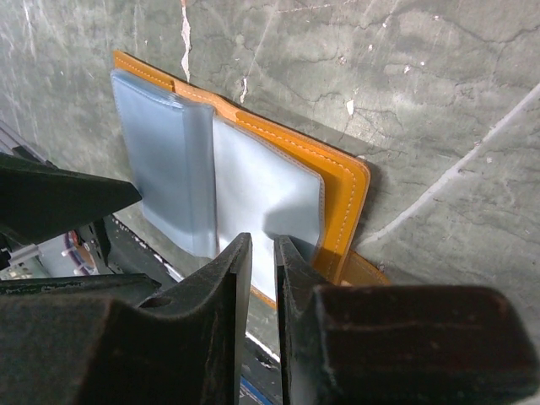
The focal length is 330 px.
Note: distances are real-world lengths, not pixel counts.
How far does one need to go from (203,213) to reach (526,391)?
0.160 m

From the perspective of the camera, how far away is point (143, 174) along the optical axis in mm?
199

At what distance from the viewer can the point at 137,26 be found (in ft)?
0.538

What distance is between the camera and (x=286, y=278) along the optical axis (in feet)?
0.303

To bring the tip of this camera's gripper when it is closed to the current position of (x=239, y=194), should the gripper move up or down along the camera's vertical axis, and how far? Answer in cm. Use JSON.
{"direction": "up", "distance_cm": 1.9}

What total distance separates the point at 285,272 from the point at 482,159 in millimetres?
63

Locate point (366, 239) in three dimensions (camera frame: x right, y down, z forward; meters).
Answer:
(0.034, 0.015, 0.126)

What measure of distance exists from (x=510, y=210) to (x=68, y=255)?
1.640 feet

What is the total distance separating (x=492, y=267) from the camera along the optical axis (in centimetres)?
10.0

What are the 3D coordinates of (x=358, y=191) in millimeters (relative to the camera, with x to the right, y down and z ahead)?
(28, -3, 113)

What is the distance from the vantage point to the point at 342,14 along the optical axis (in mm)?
98

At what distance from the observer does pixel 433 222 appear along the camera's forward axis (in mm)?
106

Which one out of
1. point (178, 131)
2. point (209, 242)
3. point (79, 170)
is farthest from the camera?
point (79, 170)

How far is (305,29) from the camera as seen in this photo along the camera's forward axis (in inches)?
4.24

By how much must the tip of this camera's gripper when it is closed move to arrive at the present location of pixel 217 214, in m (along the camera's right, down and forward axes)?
(-0.029, -0.009, 0.029)

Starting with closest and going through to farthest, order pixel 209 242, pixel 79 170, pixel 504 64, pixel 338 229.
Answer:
pixel 504 64, pixel 338 229, pixel 209 242, pixel 79 170

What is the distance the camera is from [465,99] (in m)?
0.087

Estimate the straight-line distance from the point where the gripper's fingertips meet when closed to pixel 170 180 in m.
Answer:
0.067

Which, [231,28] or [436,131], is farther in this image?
[231,28]

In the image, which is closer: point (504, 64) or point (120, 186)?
point (504, 64)

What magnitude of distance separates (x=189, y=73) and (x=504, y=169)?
0.428 ft

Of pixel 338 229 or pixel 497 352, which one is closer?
pixel 497 352

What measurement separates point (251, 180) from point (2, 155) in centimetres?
13.9

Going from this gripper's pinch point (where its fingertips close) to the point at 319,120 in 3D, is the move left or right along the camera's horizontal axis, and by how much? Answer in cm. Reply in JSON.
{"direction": "right", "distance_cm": 1.8}

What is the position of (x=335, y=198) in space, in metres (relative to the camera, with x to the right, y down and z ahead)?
(0.021, -0.001, 0.121)

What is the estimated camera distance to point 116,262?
343mm

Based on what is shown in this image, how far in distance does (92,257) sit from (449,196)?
39.3 cm
